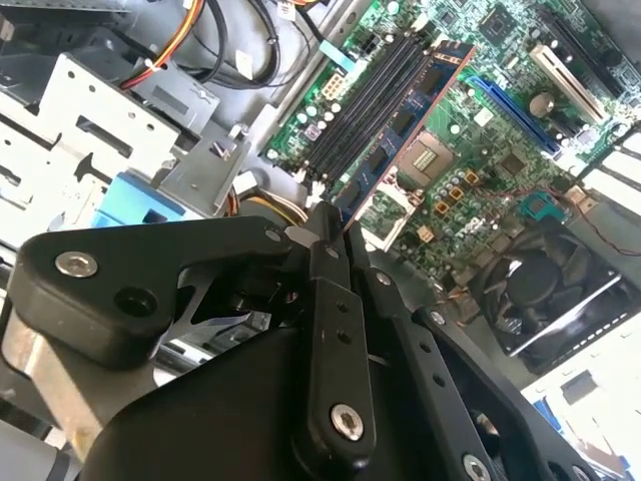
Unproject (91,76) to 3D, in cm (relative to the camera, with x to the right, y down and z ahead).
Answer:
(-10.8, -7.7, 18.5)

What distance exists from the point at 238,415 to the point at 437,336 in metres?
0.062

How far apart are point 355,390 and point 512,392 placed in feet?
0.155

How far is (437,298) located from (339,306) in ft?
1.079

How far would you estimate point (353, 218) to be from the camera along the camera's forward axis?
147 millimetres

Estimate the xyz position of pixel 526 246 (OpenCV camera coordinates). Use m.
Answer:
(0.172, 0.005, 0.329)

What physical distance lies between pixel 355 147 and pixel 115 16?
0.205m

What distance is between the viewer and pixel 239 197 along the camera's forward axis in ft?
1.206

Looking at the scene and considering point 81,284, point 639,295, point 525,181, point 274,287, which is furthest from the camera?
point 525,181

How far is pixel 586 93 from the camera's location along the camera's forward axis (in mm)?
315

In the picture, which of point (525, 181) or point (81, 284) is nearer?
point (81, 284)

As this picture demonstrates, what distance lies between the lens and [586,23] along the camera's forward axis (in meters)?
0.302

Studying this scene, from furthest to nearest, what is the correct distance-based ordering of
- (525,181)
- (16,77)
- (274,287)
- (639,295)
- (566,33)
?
(525,181) > (566,33) > (639,295) > (16,77) > (274,287)

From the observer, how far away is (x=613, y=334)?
253 millimetres

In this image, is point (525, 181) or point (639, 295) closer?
point (639, 295)

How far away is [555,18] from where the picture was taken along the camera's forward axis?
29.6cm

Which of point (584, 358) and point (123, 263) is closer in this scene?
point (123, 263)

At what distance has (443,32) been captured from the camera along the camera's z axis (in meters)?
0.300

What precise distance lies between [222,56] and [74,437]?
29.5 centimetres

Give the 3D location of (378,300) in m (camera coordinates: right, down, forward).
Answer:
(0.016, 0.016, 0.107)

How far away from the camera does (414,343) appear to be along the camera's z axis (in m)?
0.088

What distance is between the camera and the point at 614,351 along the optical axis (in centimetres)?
25.7

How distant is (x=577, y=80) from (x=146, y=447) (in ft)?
1.232
